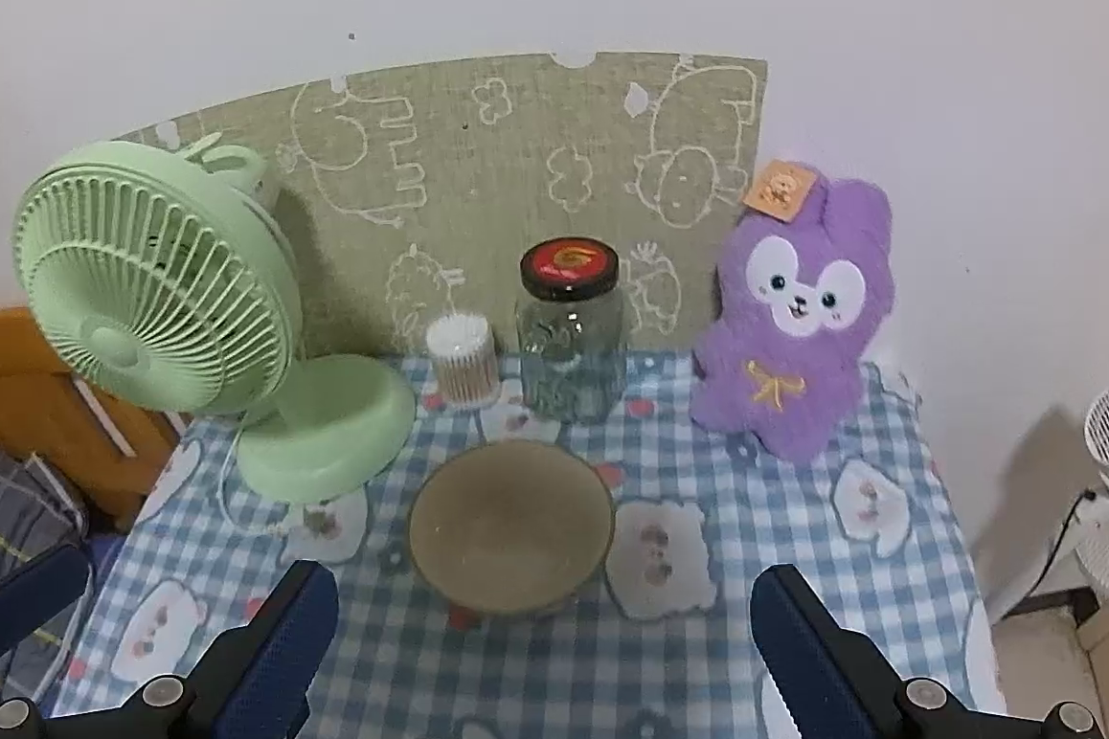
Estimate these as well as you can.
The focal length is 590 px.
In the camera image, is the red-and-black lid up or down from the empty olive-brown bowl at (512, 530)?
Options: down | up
up
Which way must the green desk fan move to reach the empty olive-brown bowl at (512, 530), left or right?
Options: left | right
right
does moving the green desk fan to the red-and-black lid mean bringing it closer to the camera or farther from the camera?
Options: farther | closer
farther
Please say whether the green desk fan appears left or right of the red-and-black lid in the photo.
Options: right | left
left
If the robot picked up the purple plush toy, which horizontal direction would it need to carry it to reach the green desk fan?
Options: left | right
left
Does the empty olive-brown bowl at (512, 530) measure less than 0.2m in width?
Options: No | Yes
Yes
